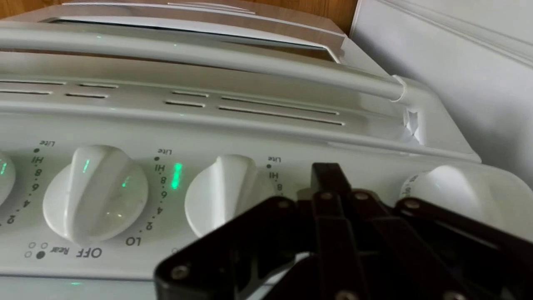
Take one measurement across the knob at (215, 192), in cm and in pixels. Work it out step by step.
Physical size ≈ 4.4 cm
Edge pixels: (185, 212), (255, 168)
Size in pixels = √((255 - 185)² + (212 - 168)²) = 83 px
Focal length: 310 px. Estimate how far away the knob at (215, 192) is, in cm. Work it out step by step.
Distance from the camera = focal length × physical size / size in pixels = 310 × 4.4 / 83 = 16.4 cm
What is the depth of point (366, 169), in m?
0.208
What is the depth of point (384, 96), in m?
0.246
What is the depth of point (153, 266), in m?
0.157
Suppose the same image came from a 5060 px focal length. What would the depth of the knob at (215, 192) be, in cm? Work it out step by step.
Distance from the camera = focal length × physical size / size in pixels = 5060 × 4.4 / 83 = 268.2 cm
